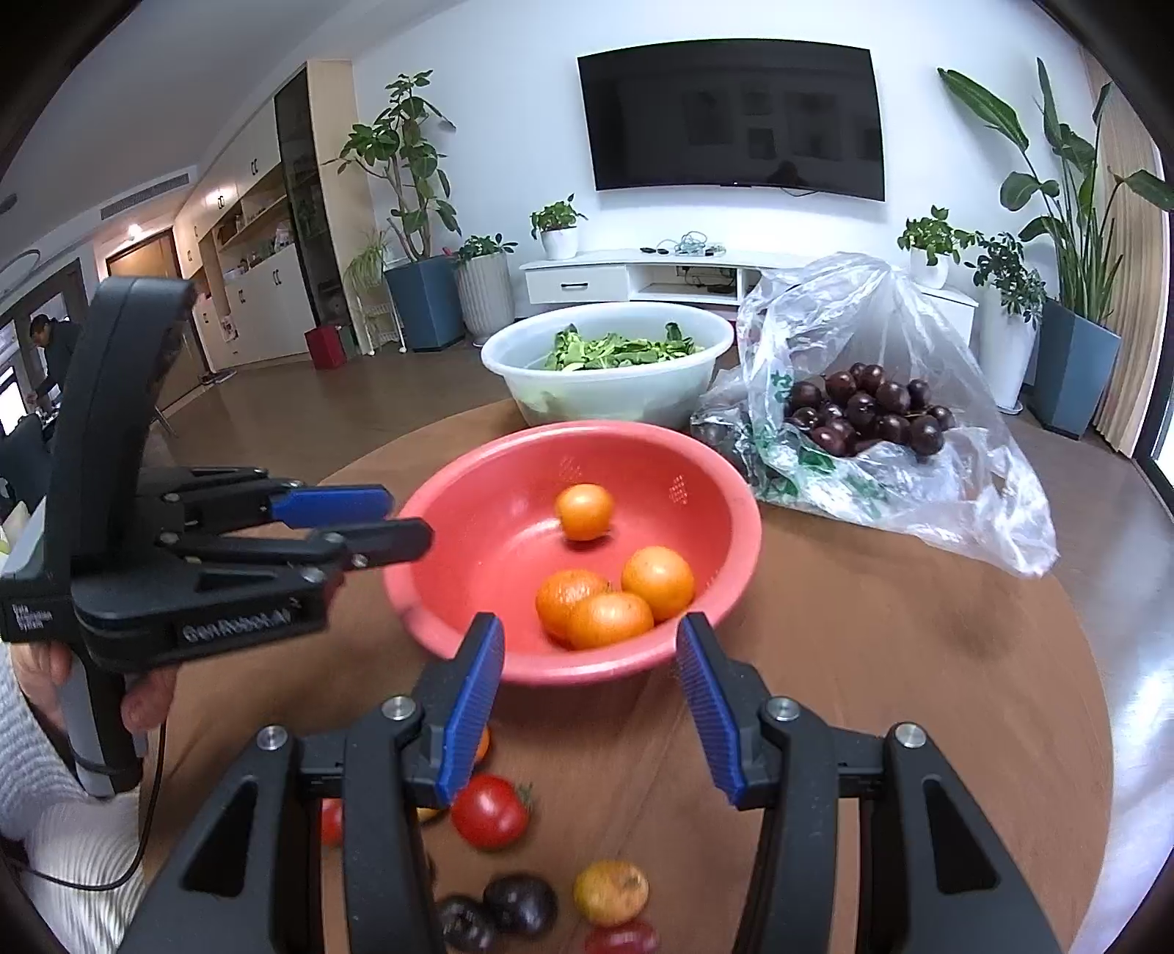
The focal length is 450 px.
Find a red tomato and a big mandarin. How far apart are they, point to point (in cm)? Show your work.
Red tomato: at (491, 813), depth ≈ 14.3 cm
Big mandarin: at (564, 588), depth ≈ 22.2 cm
Gap in the image plane ≈ 8.3 cm
Depth gap = 22.2 - 14.3 = 7.9 cm
Distance = sqrt(gap in the image plane^2 + depth gap^2) = sqrt(8.3^2 + 7.9^2) = 11.5 cm
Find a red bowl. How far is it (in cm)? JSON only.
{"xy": [486, 508], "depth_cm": 29.2}
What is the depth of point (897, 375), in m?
0.321
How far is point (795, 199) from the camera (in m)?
1.503
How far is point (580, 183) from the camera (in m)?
1.801
